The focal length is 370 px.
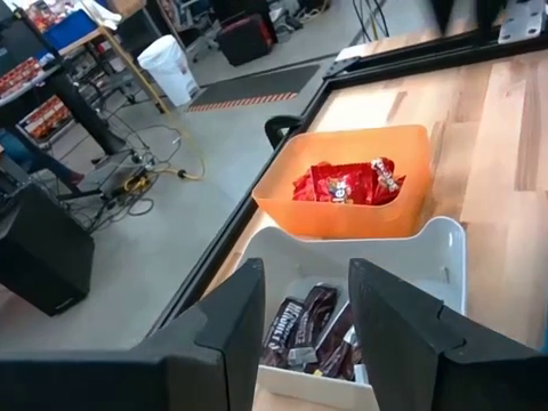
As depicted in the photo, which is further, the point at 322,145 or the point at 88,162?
the point at 88,162

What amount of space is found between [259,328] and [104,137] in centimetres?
369.5

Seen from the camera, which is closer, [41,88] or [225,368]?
[225,368]

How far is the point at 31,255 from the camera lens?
1962 millimetres

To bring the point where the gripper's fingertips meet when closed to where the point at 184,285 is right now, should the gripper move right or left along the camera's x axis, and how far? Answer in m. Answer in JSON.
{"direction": "left", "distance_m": 0.123}

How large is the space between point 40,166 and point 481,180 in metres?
3.296

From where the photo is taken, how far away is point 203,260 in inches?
18.95

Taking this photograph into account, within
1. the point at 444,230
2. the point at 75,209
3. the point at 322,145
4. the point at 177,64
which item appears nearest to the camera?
the point at 444,230

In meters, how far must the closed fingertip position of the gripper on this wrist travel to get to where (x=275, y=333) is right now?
0.253

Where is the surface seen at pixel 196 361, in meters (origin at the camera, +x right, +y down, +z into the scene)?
(-0.010, 0.019, 0.045)

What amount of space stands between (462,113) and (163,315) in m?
0.467

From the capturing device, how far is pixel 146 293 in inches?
78.39

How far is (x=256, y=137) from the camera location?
2781mm

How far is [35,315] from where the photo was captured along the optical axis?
2.316m

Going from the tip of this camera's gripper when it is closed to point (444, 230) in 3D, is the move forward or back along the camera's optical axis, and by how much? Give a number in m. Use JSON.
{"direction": "forward", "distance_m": 0.175}

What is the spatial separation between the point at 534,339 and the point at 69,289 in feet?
7.760

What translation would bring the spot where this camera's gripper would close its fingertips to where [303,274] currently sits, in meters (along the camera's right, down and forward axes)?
(0.021, 0.054, 0.288)

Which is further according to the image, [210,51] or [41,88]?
[210,51]

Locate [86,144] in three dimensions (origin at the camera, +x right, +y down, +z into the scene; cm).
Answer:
(-205.6, -66.8, 403.1)

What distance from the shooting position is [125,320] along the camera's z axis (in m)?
1.911

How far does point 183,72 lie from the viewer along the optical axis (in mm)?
3943

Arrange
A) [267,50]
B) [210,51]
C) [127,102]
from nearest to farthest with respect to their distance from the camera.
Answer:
[267,50] < [127,102] < [210,51]

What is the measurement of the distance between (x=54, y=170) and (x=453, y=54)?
3.195 metres

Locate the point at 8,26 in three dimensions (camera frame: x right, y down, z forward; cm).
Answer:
(-191.0, -128.5, 264.2)

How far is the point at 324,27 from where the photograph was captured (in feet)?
12.963

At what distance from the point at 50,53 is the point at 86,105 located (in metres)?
0.500

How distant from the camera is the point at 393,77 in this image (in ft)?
2.116
